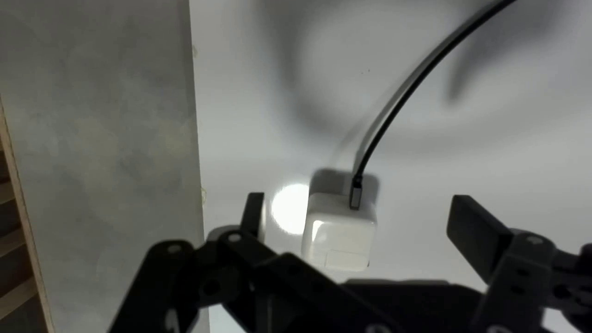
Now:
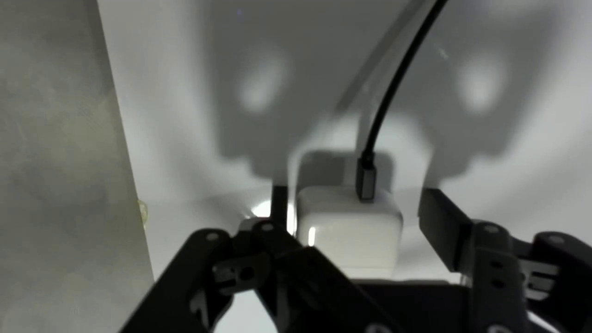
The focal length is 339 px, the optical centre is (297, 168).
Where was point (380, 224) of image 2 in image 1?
[360, 225]
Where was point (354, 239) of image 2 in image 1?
[341, 232]
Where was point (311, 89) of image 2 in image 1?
[325, 127]
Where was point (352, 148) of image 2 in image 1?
[350, 169]
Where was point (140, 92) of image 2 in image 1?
[212, 118]
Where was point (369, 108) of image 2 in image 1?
[364, 144]
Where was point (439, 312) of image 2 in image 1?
on the gripper
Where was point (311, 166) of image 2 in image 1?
[320, 179]
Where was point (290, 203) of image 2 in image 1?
[304, 202]
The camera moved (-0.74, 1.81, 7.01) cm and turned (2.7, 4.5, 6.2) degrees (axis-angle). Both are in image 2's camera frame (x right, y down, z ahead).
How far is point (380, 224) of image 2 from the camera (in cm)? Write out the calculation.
Match in image 1: (360, 225)
Lens distortion: small
Corrected for the turn = (360, 225) rotated by (-2.7, -4.5, -6.2) degrees = (340, 235)
Shift in x = 340 − 380 = -40 px
Pixels from centre = 340 − 297 = 43 px
Depth = (focal length × move right − pixels from centre × move ahead) ÷ shift = (339 × (-0.74) − 43 × 7.01) ÷ (-40) = (-250.86 − 301.43) ÷ (-40) = -552.29 ÷ (-40) = 13.8 cm
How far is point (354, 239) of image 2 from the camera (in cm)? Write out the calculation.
Match in image 1: (341, 232)
Lens distortion: small
Corrected for the turn = (341, 232) rotated by (-2.7, -4.5, -6.2) degrees = (322, 244)
Shift in x = 322 − 354 = -32 px
Pixels from centre = 322 − 297 = 25 px
Depth = (focal length × move right − pixels from centre × move ahead) ÷ shift = (339 × (-0.74) − 25 × 7.01) ÷ (-32) = (-250.86 − 175.25) ÷ (-32) = -426.11 ÷ (-32) = 13.3 cm
